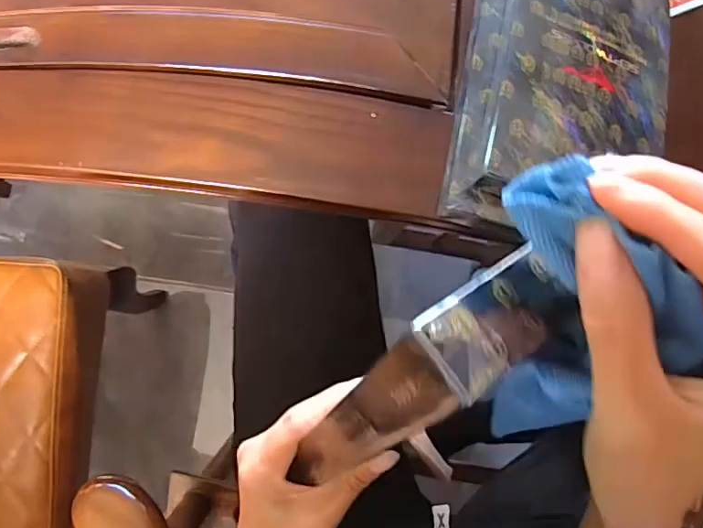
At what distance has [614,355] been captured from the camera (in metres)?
0.14

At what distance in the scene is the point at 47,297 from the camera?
533 millimetres

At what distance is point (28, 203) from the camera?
3.139 ft

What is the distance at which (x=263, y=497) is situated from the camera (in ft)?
0.96

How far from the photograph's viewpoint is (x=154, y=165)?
310 millimetres

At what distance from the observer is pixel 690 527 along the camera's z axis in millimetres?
871

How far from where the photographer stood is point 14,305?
20.83 inches

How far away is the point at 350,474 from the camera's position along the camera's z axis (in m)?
0.30
